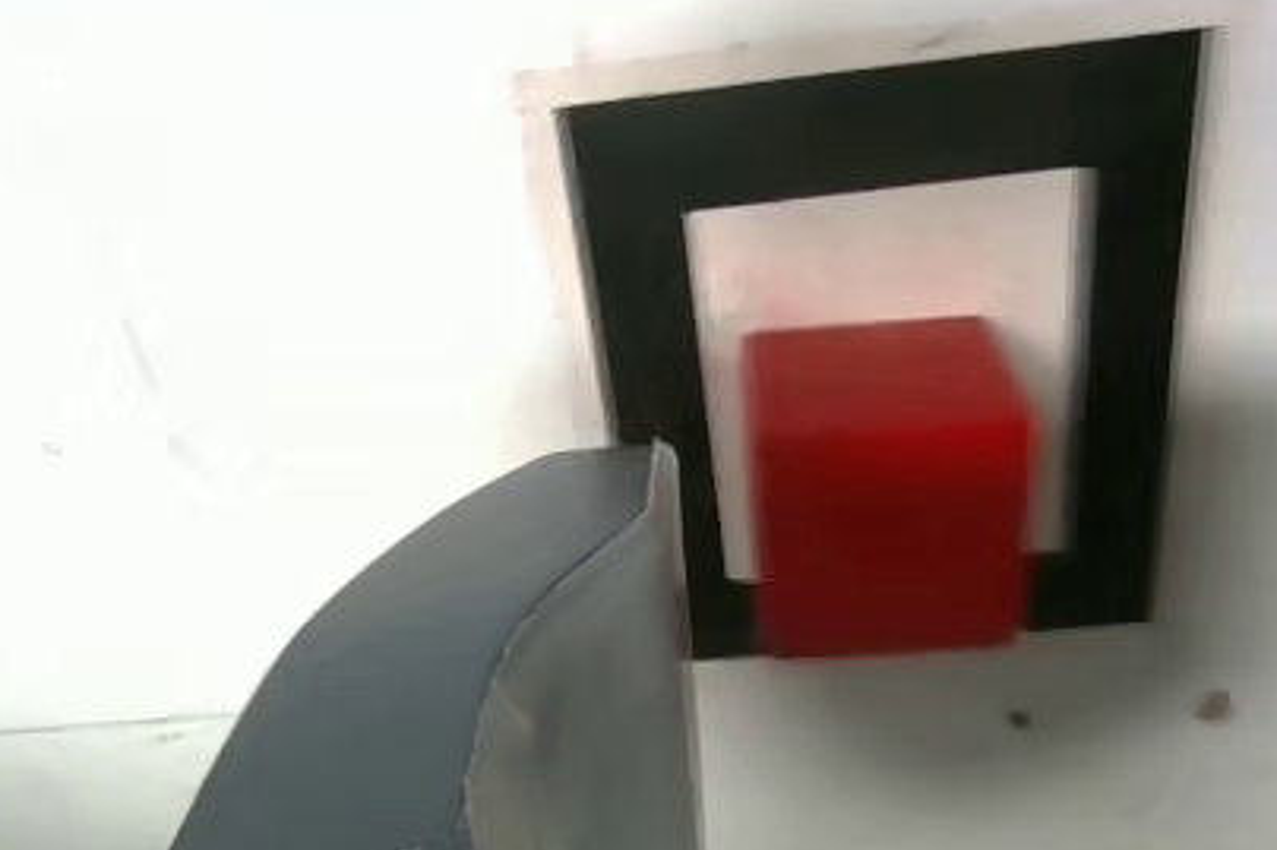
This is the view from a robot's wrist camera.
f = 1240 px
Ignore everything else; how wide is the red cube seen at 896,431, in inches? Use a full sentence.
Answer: A grasp on the red cube seen at 896,431 requires a jaw opening of about 1.5 in.
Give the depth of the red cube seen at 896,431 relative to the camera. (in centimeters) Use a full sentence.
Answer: Relative to the camera, the red cube seen at 896,431 sits at a depth of 17.2 cm.
